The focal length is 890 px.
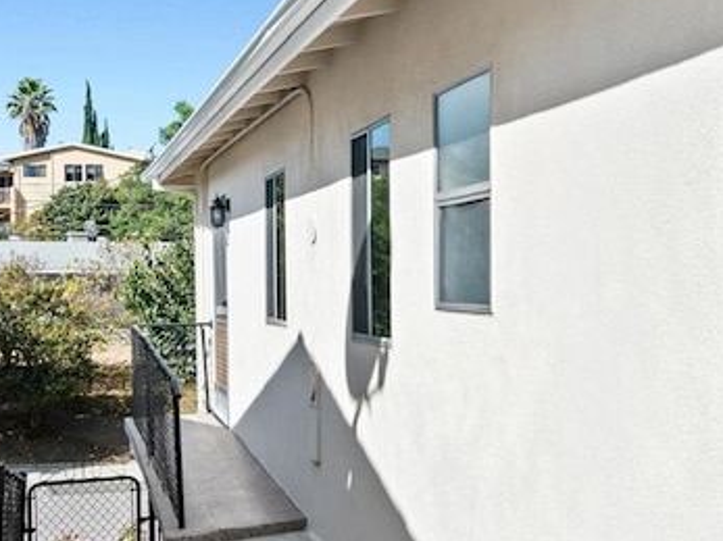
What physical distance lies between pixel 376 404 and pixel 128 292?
1475 cm

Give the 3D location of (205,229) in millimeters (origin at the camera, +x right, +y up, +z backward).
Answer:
(-2297, 612, -13663)

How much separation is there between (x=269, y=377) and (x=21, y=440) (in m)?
10.7

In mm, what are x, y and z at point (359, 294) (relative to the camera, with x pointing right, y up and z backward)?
(-7, -157, -5972)

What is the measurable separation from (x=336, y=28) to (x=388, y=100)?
78 cm

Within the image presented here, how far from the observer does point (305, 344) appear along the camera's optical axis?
7.33 metres

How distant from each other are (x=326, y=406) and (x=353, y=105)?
226 cm

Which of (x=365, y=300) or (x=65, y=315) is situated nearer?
(x=365, y=300)

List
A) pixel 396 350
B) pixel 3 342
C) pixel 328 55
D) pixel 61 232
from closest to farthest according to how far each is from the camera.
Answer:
pixel 396 350 → pixel 328 55 → pixel 3 342 → pixel 61 232

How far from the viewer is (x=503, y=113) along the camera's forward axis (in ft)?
12.6

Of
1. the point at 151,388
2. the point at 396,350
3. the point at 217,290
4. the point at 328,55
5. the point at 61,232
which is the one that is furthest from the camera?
the point at 61,232

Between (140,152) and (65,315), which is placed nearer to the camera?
(65,315)

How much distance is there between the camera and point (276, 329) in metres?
8.55

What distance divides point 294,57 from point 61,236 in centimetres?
3706

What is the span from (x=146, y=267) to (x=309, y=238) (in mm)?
12995

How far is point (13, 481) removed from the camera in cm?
647

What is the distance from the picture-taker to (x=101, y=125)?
61184mm

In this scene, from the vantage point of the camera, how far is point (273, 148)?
8527 millimetres

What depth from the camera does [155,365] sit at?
26.6 feet

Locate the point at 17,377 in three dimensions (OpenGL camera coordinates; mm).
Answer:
(-6299, -1974, -17435)

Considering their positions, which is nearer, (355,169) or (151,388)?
(355,169)

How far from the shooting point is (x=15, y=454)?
16920 millimetres

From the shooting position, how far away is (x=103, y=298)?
19.1 metres
